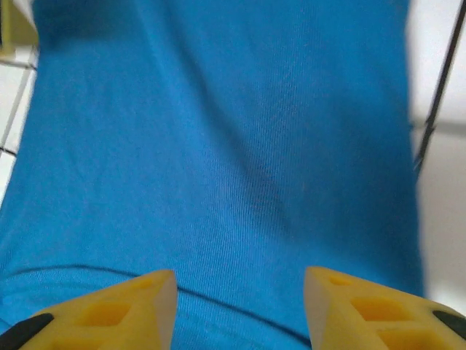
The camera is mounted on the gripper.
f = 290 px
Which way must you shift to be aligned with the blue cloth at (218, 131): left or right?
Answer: With the gripper as reference, the blue cloth at (218, 131) sits to the left.
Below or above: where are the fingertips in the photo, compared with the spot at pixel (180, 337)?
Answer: In the photo, the fingertips are above the spot at pixel (180, 337).
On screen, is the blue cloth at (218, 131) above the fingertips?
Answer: Yes.
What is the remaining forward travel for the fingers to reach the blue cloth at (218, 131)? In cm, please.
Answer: Projected onto the approach axis, the distance from the fingertips to the blue cloth at (218, 131) comes to 12.7 centimetres.
